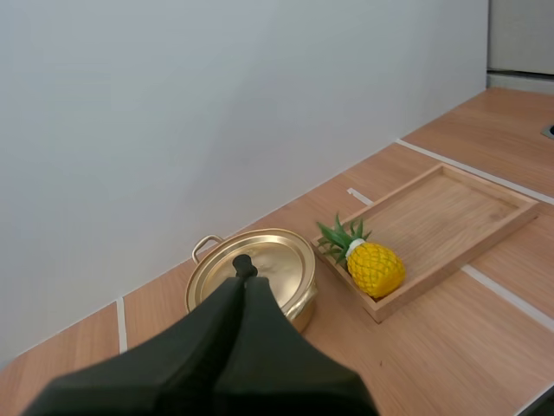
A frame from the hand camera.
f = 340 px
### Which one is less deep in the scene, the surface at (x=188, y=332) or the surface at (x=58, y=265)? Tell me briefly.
Closer: the surface at (x=188, y=332)

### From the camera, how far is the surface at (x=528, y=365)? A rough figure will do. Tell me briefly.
Close to 32 centimetres.

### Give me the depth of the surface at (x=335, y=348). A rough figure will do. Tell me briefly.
I'd estimate 39 centimetres.

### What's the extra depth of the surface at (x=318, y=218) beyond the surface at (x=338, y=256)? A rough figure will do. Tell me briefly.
Roughly 15 centimetres.

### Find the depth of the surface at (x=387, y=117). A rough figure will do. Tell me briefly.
Estimated at 66 centimetres.

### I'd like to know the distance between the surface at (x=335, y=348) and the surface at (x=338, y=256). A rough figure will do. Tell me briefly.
Somewhere around 11 centimetres.

